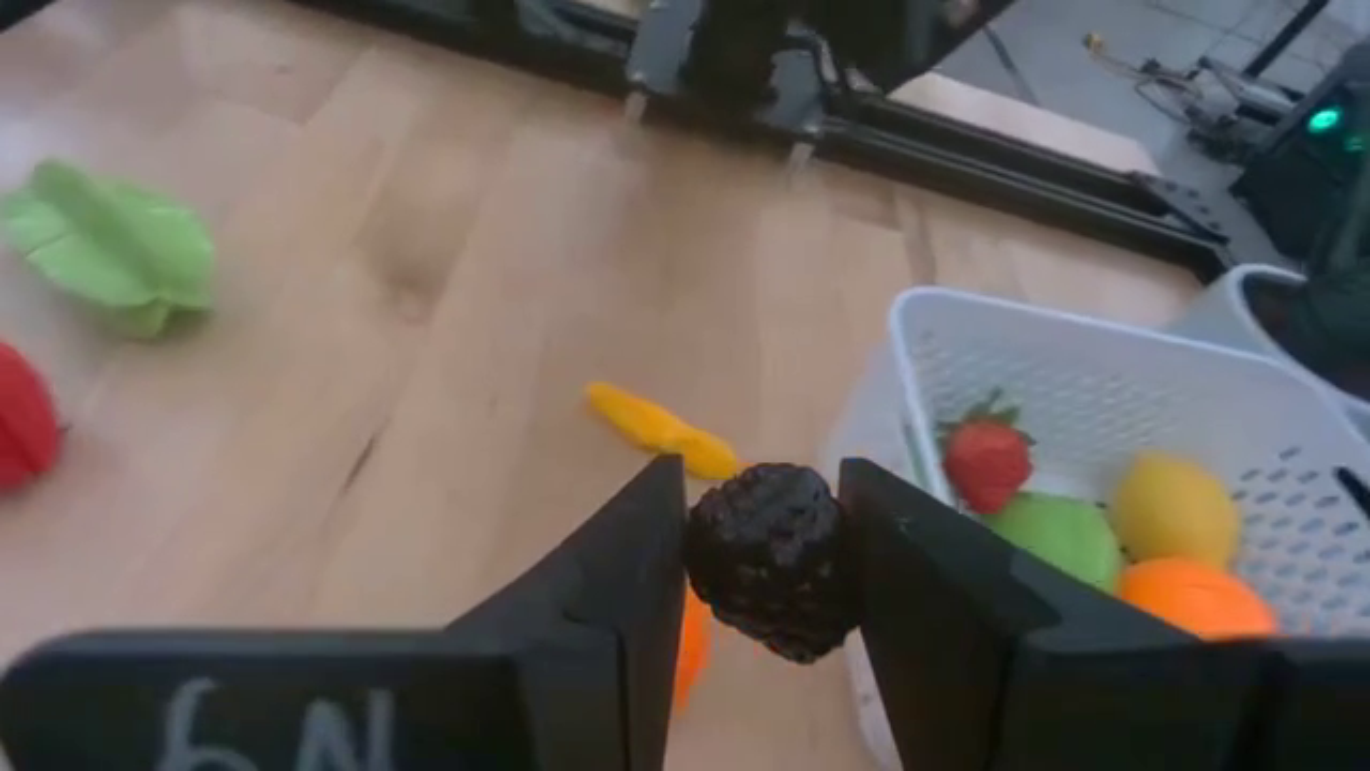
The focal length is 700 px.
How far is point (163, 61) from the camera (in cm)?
34.0
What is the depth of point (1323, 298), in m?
0.312
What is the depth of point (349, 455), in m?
0.240
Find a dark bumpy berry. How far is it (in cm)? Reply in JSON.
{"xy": [773, 560], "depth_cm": 9.1}
